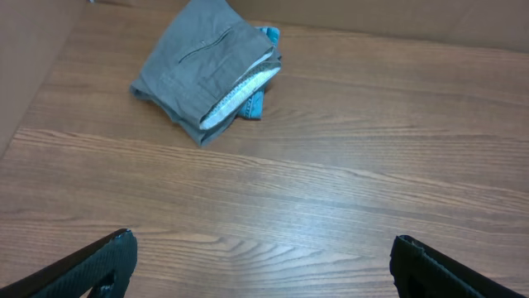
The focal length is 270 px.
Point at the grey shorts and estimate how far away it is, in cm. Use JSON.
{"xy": [212, 62], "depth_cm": 50.9}
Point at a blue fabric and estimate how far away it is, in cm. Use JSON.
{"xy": [250, 112], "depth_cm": 55.7}
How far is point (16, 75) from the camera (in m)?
0.545
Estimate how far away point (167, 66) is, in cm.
51.5
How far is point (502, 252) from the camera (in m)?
0.487
